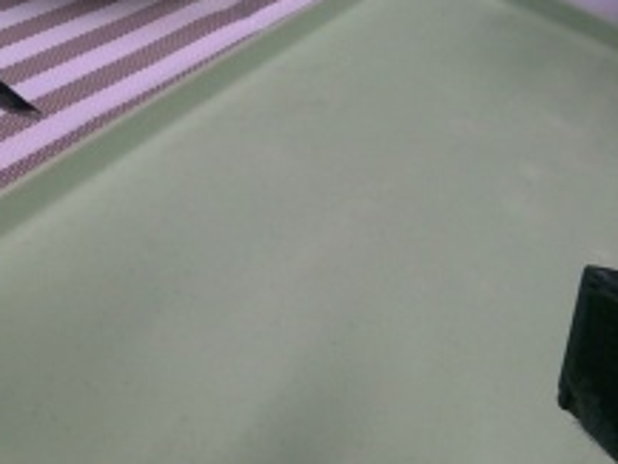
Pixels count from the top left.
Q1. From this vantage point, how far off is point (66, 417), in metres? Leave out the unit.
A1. 0.140

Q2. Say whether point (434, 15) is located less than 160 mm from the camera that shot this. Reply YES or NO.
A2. NO

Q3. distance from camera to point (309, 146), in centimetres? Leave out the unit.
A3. 23.7

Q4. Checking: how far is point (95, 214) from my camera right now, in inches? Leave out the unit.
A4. 7.3

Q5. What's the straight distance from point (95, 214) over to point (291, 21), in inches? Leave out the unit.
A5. 5.5

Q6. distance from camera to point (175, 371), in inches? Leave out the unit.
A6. 6.2

